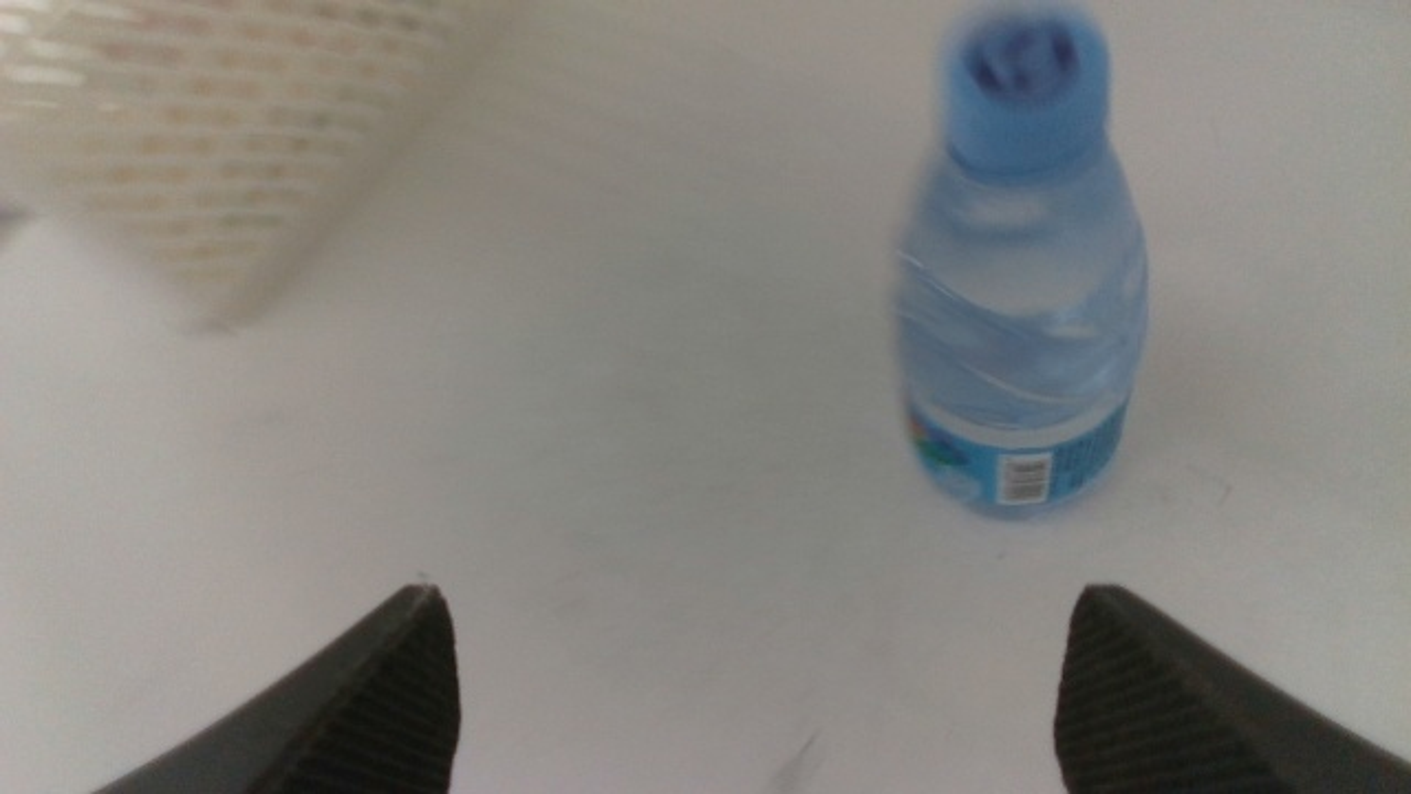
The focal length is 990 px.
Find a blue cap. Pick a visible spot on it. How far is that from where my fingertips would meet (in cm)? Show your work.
Where the fingertips would meet: at (752, 671), depth ~ 11.9 cm
Blue cap: at (1026, 56), depth ~ 18.9 cm
Ahead = object depth - fingertip depth = 18.9 - 11.9 = 7.0 cm
Right of the fingertips ~ 5.6 cm
Down from the fingertips ~ -9.7 cm
Distance = sqrt(ahead**2 + right**2 + down**2) = sqrt(7.0**2 + 5.6**2 + (-9.7)**2) = 13.2 cm
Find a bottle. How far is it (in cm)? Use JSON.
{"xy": [1021, 287], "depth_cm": 22.2}
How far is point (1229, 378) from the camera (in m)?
0.326
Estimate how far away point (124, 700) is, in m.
0.364
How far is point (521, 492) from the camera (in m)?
0.365
